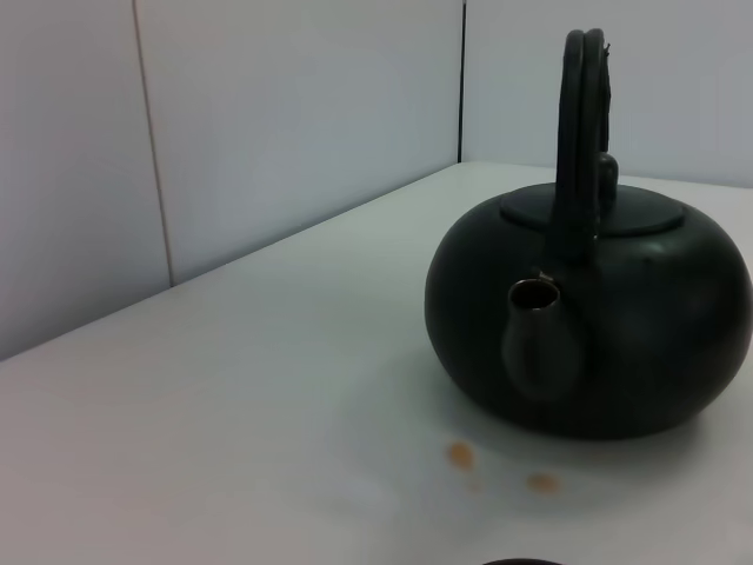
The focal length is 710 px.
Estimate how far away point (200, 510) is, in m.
0.27
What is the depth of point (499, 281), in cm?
28.2
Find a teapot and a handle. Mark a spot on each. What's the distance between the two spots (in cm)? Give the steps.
Teapot: at (586, 306), depth ≈ 25.8 cm
Handle: at (584, 167), depth ≈ 25.5 cm
Offset in the image plane ≈ 4.9 cm
Depth offset = 25.8 - 25.5 = 0.3 cm
Distance = √(offset in the image plane² + depth offset²) = √(4.9² + 0.3²) = 4.9 cm
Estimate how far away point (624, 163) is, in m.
0.71
